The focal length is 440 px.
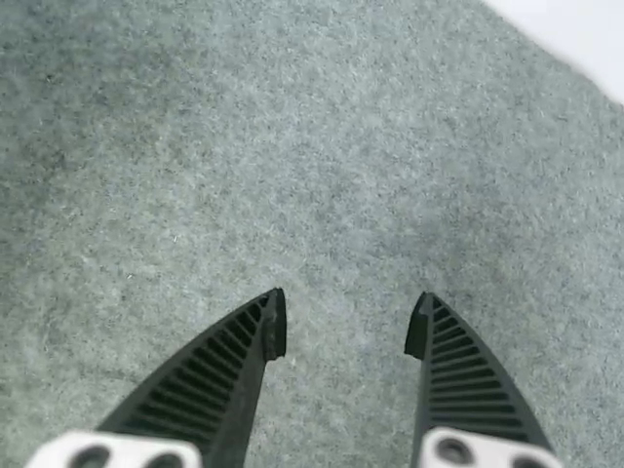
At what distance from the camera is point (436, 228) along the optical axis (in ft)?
1.034

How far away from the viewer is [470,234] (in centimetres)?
32.0

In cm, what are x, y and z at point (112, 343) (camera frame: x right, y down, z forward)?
(-11.9, 6.9, 27.0)

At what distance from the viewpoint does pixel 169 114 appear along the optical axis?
284 millimetres

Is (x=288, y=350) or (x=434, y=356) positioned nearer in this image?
(x=434, y=356)

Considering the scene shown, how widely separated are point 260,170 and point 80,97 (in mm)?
118

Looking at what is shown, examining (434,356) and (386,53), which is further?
(386,53)

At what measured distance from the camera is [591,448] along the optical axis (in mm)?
329

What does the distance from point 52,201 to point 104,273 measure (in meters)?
0.053

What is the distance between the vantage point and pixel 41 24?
0.893 feet

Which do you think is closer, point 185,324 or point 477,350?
point 477,350

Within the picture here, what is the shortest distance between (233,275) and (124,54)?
0.156 m

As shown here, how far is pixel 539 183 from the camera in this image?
1.091ft

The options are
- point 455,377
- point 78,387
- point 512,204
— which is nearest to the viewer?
point 455,377

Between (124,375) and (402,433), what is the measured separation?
184 millimetres

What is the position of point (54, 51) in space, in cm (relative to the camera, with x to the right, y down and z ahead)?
(-15.6, -11.0, 27.3)

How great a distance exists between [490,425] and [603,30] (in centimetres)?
34.8

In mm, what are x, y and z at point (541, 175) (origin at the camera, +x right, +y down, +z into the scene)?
(174, -41, 333)

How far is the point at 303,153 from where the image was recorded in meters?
0.299

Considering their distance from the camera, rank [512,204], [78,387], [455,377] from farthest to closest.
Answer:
[512,204] > [78,387] > [455,377]

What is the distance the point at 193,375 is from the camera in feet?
0.308

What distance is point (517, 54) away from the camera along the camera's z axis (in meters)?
0.336

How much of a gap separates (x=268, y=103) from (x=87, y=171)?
0.398ft
